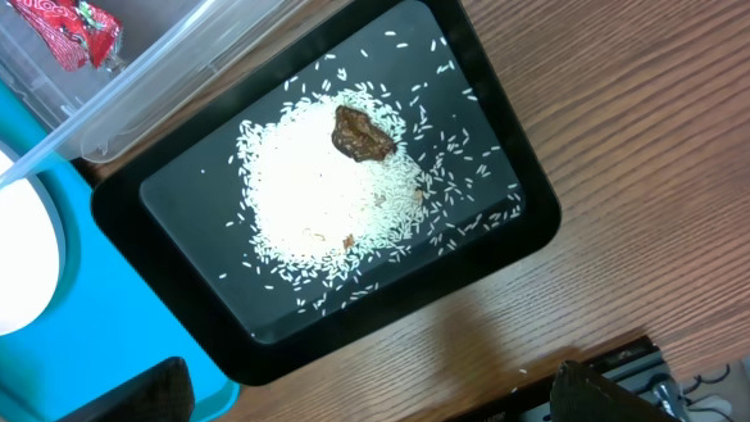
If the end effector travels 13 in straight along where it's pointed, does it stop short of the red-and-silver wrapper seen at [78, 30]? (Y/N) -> N.
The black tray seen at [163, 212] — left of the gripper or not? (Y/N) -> Y.
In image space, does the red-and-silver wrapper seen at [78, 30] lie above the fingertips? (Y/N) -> Y.
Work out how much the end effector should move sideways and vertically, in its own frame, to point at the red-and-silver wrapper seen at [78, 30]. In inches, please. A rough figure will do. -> The in-plane displacement from the gripper axis to the red-and-silver wrapper seen at [78, 30] amounts to 6 in to the left and 3 in up.
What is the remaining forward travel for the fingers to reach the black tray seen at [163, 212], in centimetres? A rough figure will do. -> Approx. 22 cm.
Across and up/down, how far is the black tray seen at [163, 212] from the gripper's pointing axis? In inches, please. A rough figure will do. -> The in-plane displacement from the gripper axis to the black tray seen at [163, 212] amounts to 6 in to the left and 2 in down.
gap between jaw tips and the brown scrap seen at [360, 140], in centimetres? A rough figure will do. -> Approximately 21 cm.
